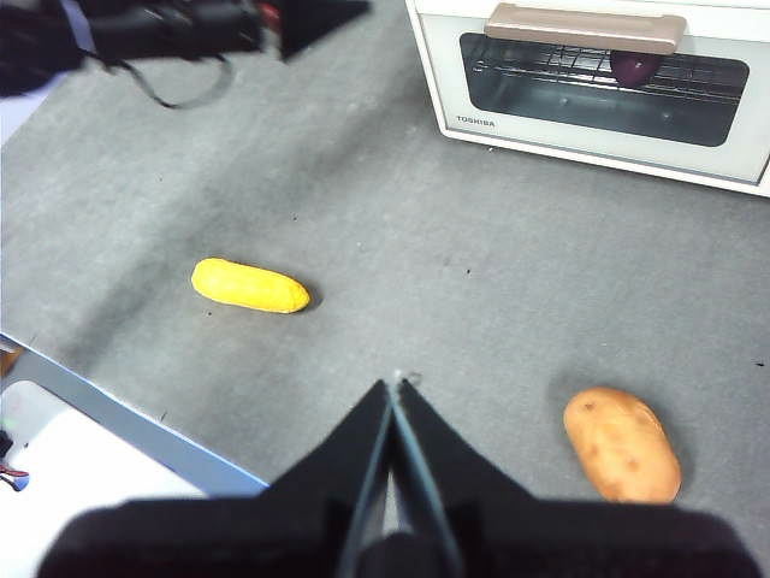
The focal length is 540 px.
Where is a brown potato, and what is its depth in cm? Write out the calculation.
Location: (629, 463)
Endpoints: (582, 466), (662, 429)
Size in the image = sqrt((662 - 582)^2 + (466 - 429)^2) = 88 px
True size ≈ 6.0 cm
Distance from the camera = focal length * true size / size in the image = 540 * 6.0 / 88 = 36.8 cm
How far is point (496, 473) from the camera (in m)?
0.088
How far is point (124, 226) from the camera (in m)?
0.671
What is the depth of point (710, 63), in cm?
37.9
